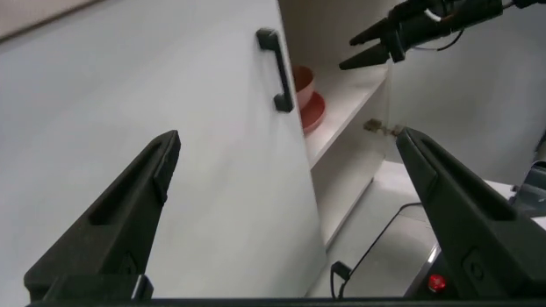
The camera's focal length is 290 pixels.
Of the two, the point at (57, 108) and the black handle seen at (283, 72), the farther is the black handle seen at (283, 72).
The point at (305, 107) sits 57.6cm from the camera.
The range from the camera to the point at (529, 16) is 48.7cm.
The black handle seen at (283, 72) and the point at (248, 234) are 19.6cm apart.
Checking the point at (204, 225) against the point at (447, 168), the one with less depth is the point at (447, 168).
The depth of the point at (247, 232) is 35.0cm.
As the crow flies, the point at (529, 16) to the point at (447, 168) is 57.8cm.
